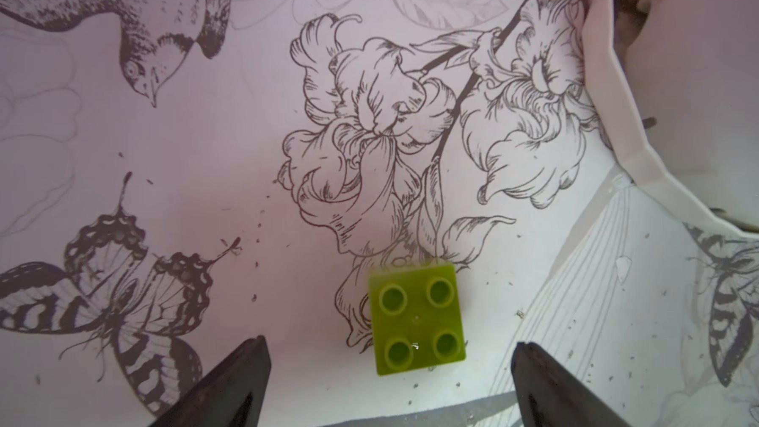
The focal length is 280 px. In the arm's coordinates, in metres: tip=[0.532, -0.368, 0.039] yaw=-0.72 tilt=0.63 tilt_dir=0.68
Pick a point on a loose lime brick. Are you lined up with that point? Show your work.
Loose lime brick: pixel (417, 317)
Going straight down, the gripper lands at: (393, 357)
Error right in the image ≈ 0.008 m
Error up in the image ≈ 0.012 m
Image right, in the arm's axes = (cos(yaw), sin(yaw)) = (cos(-0.72), sin(-0.72)) = (0.752, -0.659)
Image up, in the arm's axes = (-sin(yaw), cos(yaw)) = (0.659, 0.752)
Move = error right * image right + error up * image up = 0.008 * (0.752, -0.659) + 0.012 * (0.659, 0.752) = (0.014, 0.004) m
Target = tip + move = (0.532, -0.368) + (0.014, 0.004) = (0.546, -0.364) m
Distance to move = sqrt(0.014^2 + 0.004^2) = 0.015 m
Lined up (within 0.02 m)? 0.015 < 0.02, so yes
